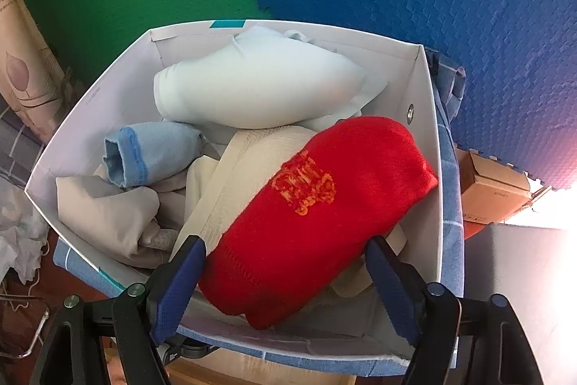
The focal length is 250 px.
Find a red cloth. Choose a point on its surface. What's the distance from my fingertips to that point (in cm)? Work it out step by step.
Where the fingertips would meet: pixel (285, 240), depth ≈ 12.9 cm
Red cloth: pixel (357, 177), depth ≈ 9.9 cm
Ahead = object depth - fingertip depth = 9.9 - 12.9 = -3.0 cm
Right of the fingertips ≈ 2.9 cm
Down from the fingertips ≈ -3.4 cm
Straight-line distance = √(ahead² + right² + down²) = √((-3.0)² + 2.9² + (-3.4)²) = 5.4 cm
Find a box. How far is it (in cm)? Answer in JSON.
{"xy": [493, 190], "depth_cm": 45.8}
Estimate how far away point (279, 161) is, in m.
0.166
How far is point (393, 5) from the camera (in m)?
0.262
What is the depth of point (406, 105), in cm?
18.4
